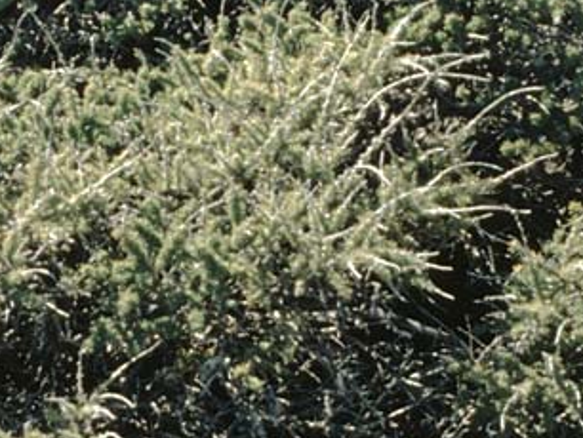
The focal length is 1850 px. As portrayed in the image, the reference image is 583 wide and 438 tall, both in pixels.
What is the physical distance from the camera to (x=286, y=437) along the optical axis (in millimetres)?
5431

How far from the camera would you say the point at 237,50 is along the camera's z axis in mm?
6075

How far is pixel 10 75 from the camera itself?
646cm

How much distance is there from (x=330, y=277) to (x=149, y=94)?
1.37m

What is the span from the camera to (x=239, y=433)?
535cm

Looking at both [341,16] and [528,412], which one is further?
[341,16]

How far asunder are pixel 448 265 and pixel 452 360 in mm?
575

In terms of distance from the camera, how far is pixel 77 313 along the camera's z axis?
5.40 metres

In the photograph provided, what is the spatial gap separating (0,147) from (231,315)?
0.97m

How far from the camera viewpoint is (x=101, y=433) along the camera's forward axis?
5.27 metres

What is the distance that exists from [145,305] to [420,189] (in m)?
0.84

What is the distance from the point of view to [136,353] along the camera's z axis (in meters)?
5.16

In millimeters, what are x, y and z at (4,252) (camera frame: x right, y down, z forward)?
(-799, 93, 5205)

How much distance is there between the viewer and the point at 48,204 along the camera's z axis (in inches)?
209

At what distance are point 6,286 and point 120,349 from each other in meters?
0.36

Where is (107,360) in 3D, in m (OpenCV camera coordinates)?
(-0.53, 0.41, 5.37)

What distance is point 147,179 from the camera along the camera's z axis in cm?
545

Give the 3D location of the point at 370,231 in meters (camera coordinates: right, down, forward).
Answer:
(0.22, 0.03, 5.06)

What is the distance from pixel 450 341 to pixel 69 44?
1.96 meters
